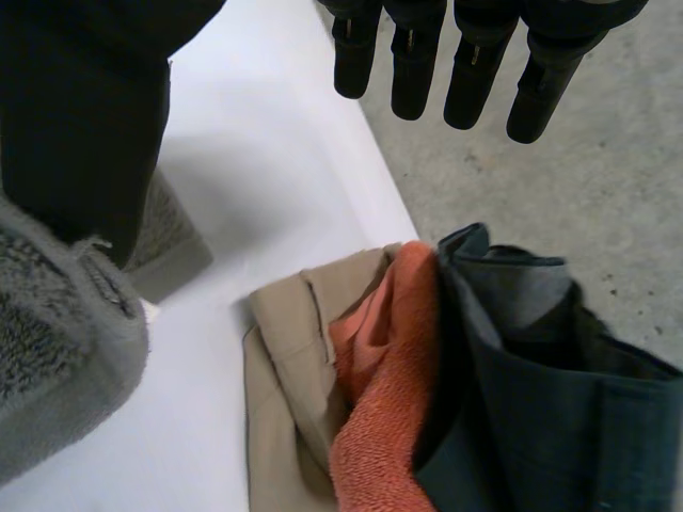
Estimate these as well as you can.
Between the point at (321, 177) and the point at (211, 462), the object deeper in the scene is the point at (321, 177).
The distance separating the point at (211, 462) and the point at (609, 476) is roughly 0.16 metres.
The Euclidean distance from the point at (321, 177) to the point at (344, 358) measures 0.21 metres.
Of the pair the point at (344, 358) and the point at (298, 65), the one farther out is the point at (298, 65).
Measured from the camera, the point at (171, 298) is 0.20 metres away.
